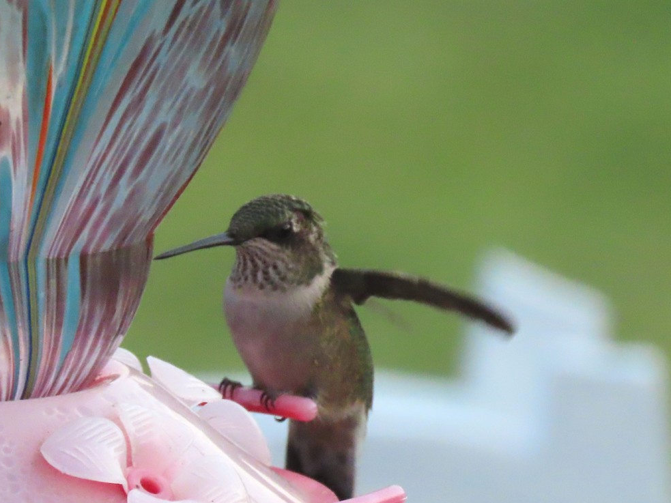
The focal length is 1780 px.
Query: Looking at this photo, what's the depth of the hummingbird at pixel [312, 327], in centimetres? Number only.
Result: 41.5
